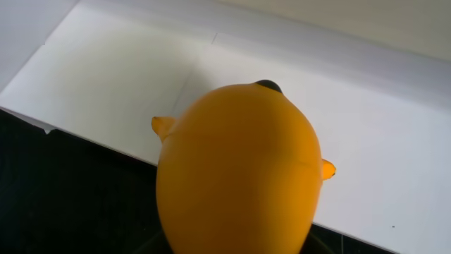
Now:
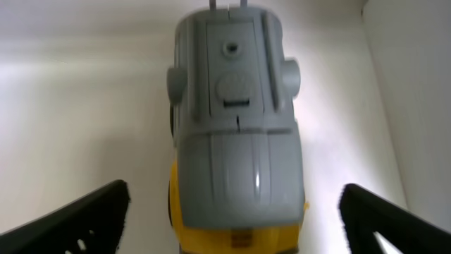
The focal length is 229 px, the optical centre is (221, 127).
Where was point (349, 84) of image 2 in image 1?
out of view
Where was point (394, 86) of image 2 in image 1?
out of view
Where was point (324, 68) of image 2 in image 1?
out of view
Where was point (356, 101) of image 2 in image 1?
out of view
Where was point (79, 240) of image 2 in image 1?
on the gripper
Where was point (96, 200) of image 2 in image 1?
on the gripper
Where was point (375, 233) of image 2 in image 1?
on the gripper
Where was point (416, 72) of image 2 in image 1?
out of view
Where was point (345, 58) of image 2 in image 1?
out of view
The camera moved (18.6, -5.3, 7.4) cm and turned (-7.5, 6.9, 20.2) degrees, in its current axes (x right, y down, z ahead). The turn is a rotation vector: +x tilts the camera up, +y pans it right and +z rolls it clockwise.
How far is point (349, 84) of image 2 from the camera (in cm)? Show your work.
Same point in image 1: out of view, so can't triangulate
Estimated depth ≈ 15.6 cm
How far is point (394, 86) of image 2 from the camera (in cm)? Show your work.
Same point in image 1: out of view, so can't triangulate
Estimated depth ≈ 15.0 cm
